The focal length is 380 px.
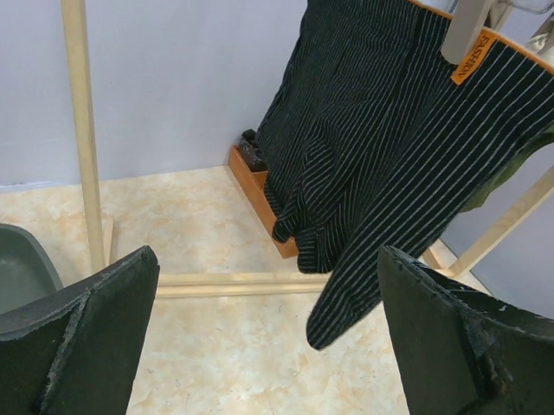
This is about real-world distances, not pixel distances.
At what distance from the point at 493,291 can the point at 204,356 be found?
25.08 inches

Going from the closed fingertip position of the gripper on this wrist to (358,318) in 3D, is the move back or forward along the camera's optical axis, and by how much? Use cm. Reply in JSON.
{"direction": "forward", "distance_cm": 11.9}

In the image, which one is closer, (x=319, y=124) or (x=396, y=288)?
(x=396, y=288)

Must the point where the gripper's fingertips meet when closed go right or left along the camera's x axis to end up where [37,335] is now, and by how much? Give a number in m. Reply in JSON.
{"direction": "left", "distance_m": 0.042}

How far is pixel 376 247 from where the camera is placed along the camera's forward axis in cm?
25.3

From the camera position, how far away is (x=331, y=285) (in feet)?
0.90

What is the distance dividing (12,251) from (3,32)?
0.931 feet

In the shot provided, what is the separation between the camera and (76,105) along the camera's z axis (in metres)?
0.29

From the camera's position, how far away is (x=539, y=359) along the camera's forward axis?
6.2 centimetres

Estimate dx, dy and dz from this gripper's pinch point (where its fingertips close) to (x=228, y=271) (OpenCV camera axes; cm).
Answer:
(-7.5, 8.5, 45.7)

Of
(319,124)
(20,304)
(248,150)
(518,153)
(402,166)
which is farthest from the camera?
(248,150)

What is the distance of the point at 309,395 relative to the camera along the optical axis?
1.639 feet

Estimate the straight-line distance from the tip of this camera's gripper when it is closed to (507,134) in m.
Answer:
0.14

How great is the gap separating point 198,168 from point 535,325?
0.73 m

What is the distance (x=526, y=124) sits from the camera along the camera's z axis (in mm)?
189

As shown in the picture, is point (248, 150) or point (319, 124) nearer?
point (319, 124)

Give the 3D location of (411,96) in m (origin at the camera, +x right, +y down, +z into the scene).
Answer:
(0.091, -0.075, 0.255)

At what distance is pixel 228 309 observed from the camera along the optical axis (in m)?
0.56

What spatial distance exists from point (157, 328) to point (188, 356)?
0.06 metres

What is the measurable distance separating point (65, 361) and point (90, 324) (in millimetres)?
12

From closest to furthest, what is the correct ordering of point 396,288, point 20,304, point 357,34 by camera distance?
point 396,288 < point 357,34 < point 20,304

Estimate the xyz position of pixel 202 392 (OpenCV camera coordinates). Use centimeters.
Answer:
(-9.4, 23.3, 46.7)

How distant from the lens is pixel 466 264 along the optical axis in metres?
0.67

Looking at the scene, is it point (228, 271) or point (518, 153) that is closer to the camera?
point (518, 153)

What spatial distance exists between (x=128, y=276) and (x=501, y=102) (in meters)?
0.20

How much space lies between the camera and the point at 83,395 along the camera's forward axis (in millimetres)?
87

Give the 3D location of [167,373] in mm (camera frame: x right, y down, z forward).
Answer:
(-140, 212, 470)
